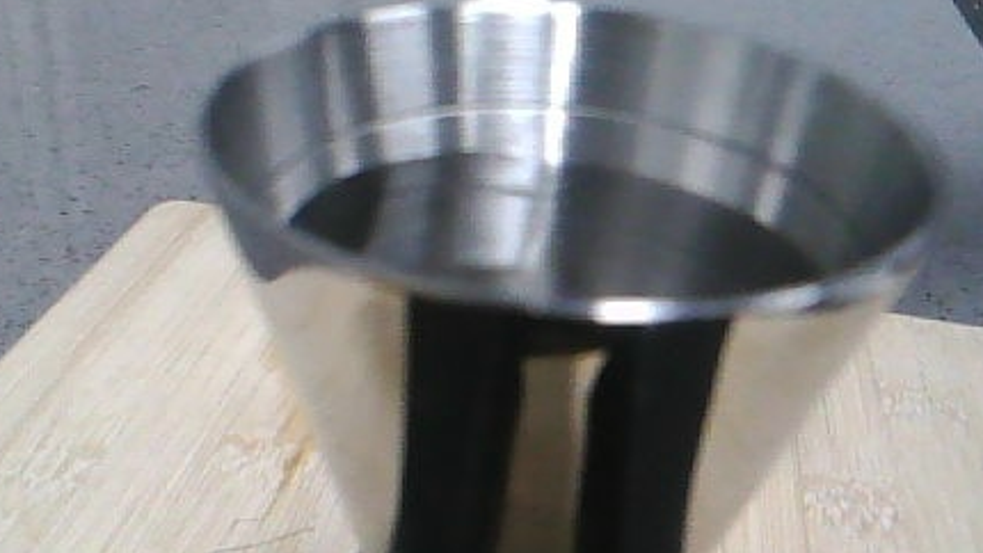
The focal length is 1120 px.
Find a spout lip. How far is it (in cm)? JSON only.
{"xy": [328, 108], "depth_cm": 8.7}
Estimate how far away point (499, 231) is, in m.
0.095
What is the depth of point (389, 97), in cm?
9.1
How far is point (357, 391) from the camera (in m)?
0.065
